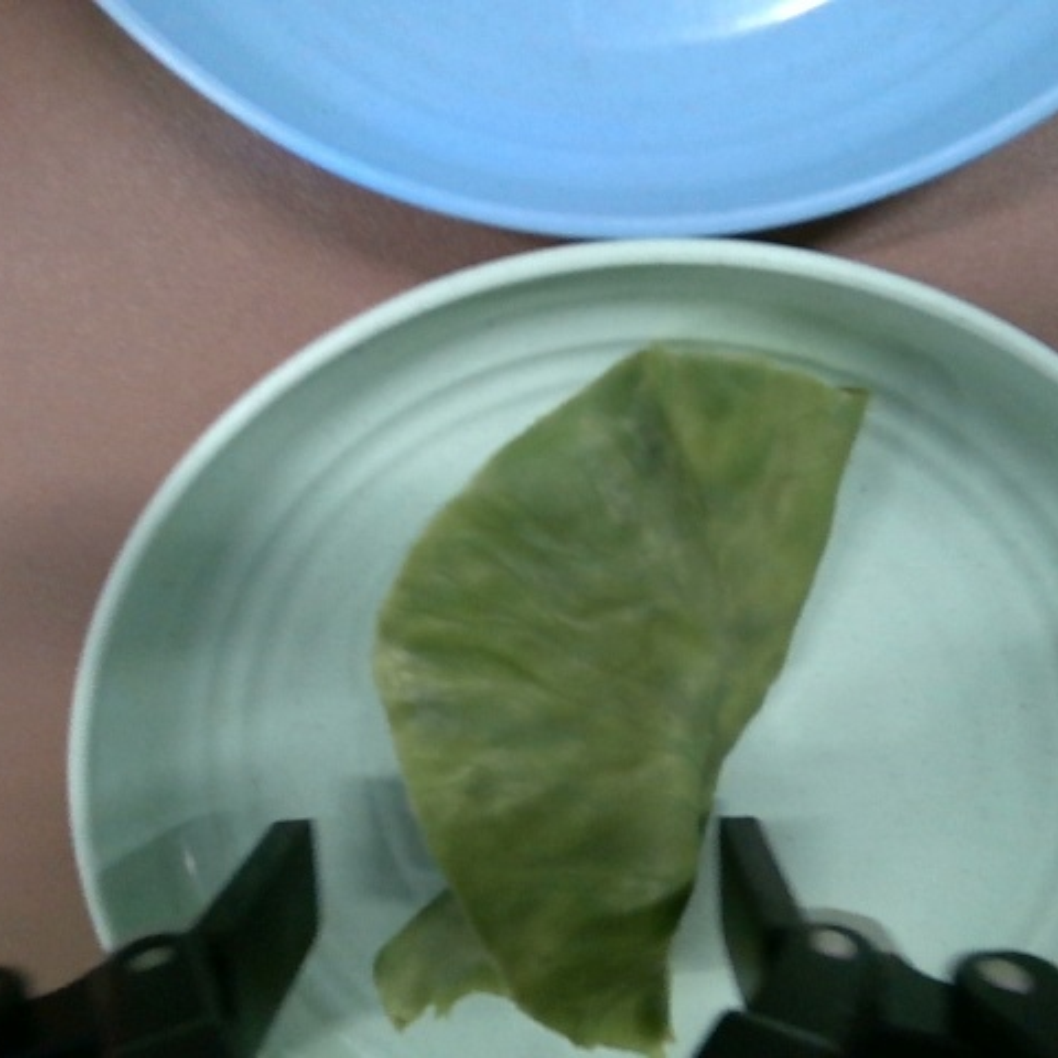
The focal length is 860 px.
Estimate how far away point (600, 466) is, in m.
0.133
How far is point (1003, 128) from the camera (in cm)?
10.6
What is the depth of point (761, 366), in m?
0.123
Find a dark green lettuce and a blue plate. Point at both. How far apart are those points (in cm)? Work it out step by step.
Dark green lettuce: at (585, 627), depth: about 13.3 cm
Blue plate: at (536, 115), depth: about 12.5 cm
Gap in the image plane: about 7.6 cm
Depth gap = 13.3 - 12.5 = 0.8 cm
Distance = sqrt(gap in the image plane^2 + depth gap^2) = sqrt(7.6^2 + 0.8^2) = 7.6 cm
